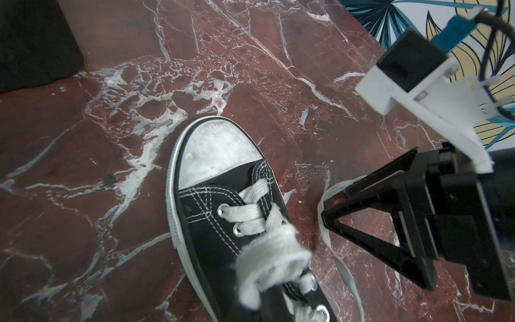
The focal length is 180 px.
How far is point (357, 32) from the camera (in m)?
0.415
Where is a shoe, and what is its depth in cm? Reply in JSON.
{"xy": [245, 284], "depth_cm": 7.2}
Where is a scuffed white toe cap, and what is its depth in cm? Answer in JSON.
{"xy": [219, 148], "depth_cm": 14.1}
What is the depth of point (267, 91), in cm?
24.3
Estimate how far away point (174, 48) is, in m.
0.218
